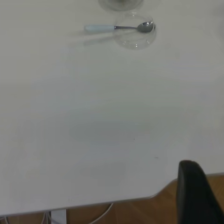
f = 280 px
Relative to the camera, the spoon @ x=115, y=28 sits at a depth of 58.7 centimeters.
Between the spot at x=127, y=212 and the spot at x=3, y=41, the one that lies farther from the camera is the spot at x=127, y=212.
Straight-line distance, the spot at x=84, y=144 to the spoon @ x=115, y=28: 25.2 centimeters.
In the real scene, the spot at x=40, y=92 and the spot at x=13, y=137 are separated by 9.3 centimeters, point to point.
The depth of the spot at x=71, y=108 is 51.6 centimeters.
